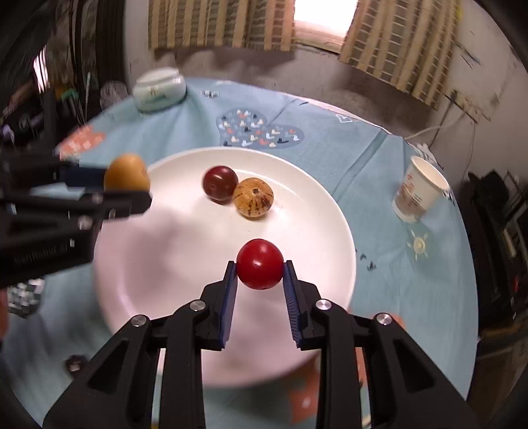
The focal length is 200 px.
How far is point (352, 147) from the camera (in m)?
0.34
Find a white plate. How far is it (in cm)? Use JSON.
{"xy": [154, 261], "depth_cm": 17.9}
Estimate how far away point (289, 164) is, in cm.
24.2
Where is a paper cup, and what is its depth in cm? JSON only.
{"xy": [424, 183], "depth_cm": 19.9}
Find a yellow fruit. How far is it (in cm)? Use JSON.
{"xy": [125, 173], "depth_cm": 11.2}
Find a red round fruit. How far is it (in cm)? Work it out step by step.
Location: (259, 259)
Endpoints: (260, 238), (260, 289)
Apparent span = 289 - 238 = 51 px
True span: about 3.1 cm
Depth = focal length * true span / apparent span = 200 * 3.1 / 51 = 12.2 cm
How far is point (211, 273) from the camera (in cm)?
18.1
